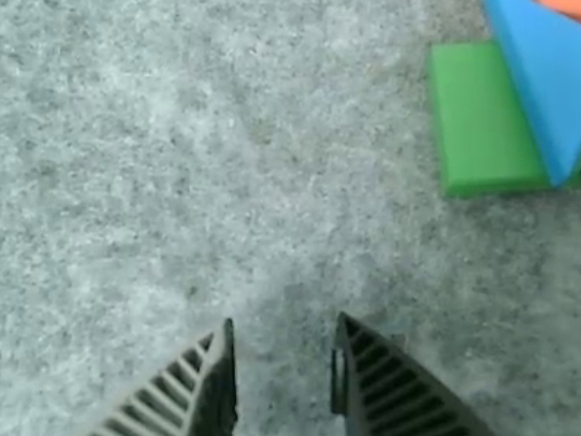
Q: Guess how far the point at (201,394) is from the lens.
A) 9 inches
B) 4 inches
C) 1 inch
D) 2 inches
A: B
Q: Guess how far the point at (542,112) is from the lens.
A) 5 inches
B) 4 inches
C) 3 inches
A: A
Q: Compute the norm of the vector from the point at (201,394) to the point at (542,112).
A: 3 inches
Q: Range to the point at (269,85)?
A) 3 inches
B) 2 inches
C) 6 inches
D) 4 inches
A: C
